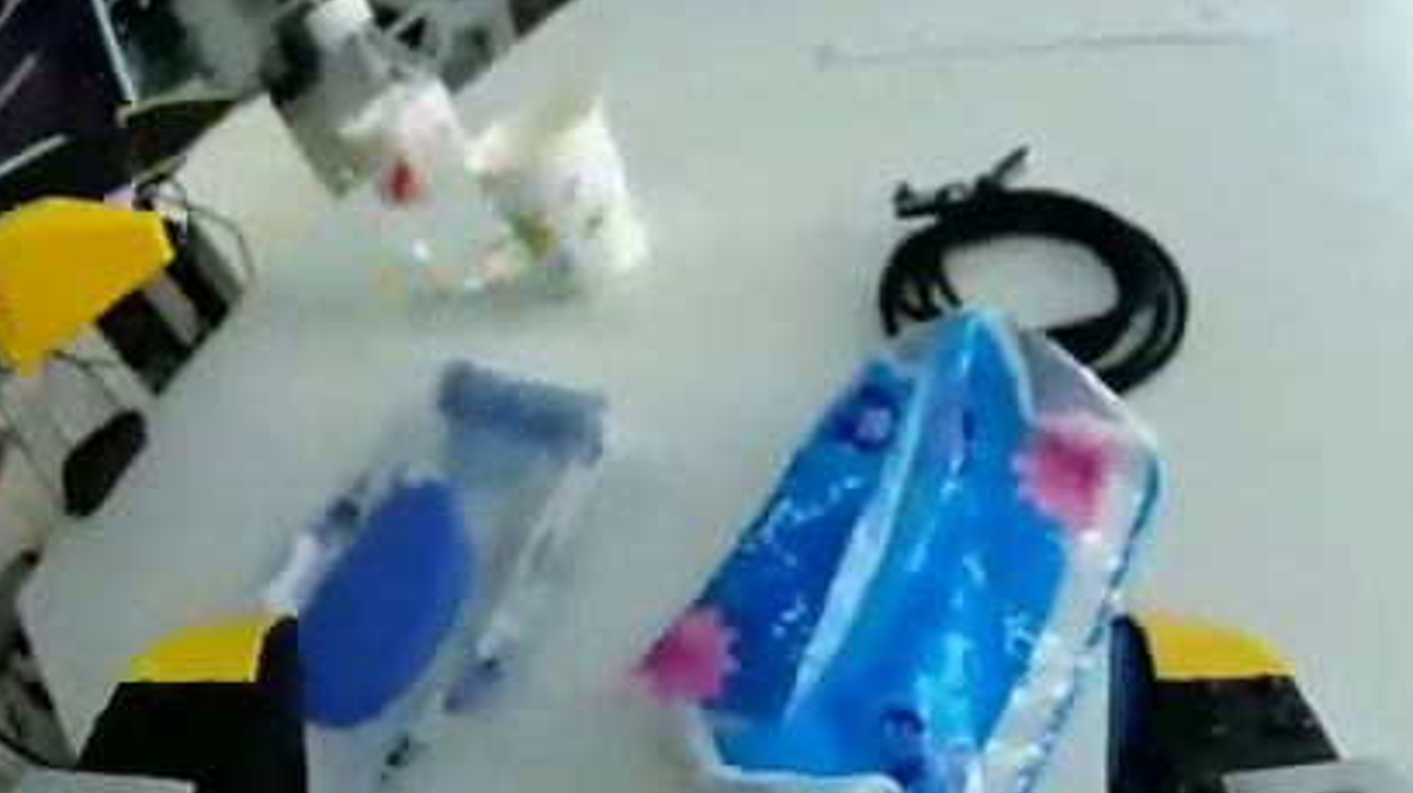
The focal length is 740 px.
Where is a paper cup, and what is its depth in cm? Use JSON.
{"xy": [552, 167], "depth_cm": 29.8}
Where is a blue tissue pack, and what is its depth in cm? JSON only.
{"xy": [867, 676], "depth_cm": 14.4}
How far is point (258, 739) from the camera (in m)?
0.064
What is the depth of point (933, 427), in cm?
17.3
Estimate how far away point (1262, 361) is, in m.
0.182
